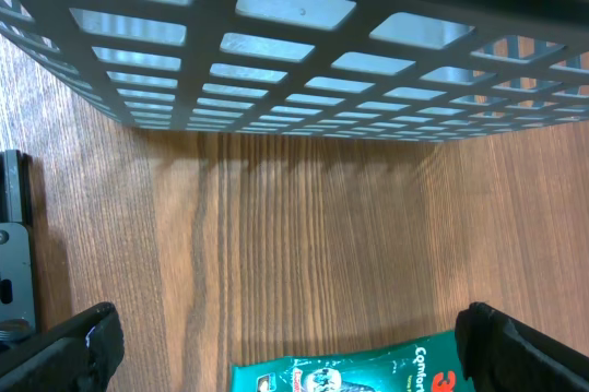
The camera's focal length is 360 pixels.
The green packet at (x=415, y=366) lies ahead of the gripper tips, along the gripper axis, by 6.5 inches.
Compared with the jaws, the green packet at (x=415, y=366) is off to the right.
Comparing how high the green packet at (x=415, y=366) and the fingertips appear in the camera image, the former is lower.
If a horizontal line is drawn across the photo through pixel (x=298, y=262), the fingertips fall below it.
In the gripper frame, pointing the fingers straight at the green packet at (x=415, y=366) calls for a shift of 4.7 inches right and 9.0 inches down.
